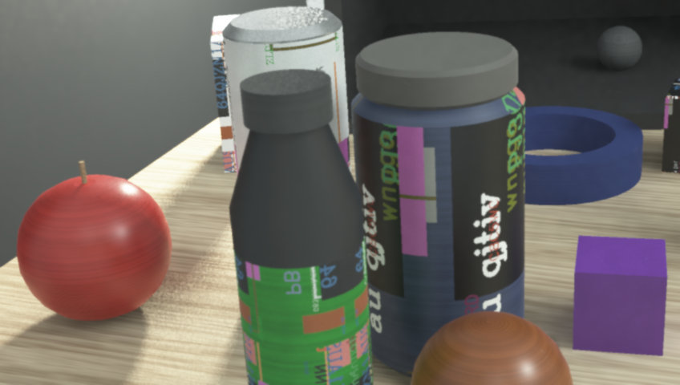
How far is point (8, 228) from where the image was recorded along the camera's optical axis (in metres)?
0.92

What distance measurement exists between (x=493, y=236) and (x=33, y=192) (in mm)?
636

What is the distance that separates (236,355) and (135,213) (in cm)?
7.9

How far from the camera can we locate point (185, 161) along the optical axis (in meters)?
0.70

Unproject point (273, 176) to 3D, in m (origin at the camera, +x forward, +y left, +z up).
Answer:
(0.343, 0.021, 0.005)

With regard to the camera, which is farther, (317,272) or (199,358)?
(199,358)

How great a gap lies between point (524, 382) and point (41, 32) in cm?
70.8

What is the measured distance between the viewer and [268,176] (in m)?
0.34

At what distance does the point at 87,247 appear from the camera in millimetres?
466

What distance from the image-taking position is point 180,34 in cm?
117.5

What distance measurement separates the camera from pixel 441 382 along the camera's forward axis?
0.35 metres

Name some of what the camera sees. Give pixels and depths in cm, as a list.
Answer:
- bottle (298, 239): 34.5 cm
- jar (439, 184): 39.6 cm

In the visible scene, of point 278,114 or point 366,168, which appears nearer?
point 278,114

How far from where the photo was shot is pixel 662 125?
27.55 inches

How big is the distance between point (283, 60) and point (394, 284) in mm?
106

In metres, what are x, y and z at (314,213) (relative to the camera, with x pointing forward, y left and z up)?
(0.344, 0.008, -0.007)

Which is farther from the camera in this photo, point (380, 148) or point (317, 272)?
point (380, 148)

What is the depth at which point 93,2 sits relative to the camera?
3.328 ft
